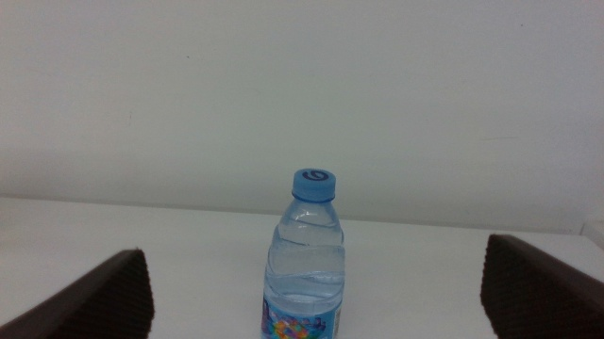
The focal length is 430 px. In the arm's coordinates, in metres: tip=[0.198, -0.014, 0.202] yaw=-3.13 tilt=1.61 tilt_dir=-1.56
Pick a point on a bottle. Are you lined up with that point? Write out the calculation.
Bottle: at (305, 262)
Where the gripper would land if lowered vertically: below the image
Error right in the image ≈ 0.007 m
Error up in the image ≈ 0.206 m
Image right, in the arm's axes = (cos(yaw), sin(yaw)) = (cos(-3.13), sin(-3.13)) = (-1.000, -0.012)
Image up, in the arm's axes = (-sin(yaw), cos(yaw)) = (0.012, -1.000)
Move = error right × image right + error up × image up = 0.007 × (-1.000, -0.012) + 0.206 × (0.012, -1.000) = (-0.005, -0.206) m
Goal = tip + move = (0.198, -0.014) + (-0.005, -0.206) = (0.193, -0.220) m
Distance to move = √((-0.005)² + (-0.206)²) = 0.206 m
Lined up (within 0.02 m)? 0.206 ≥ 0.02, so no
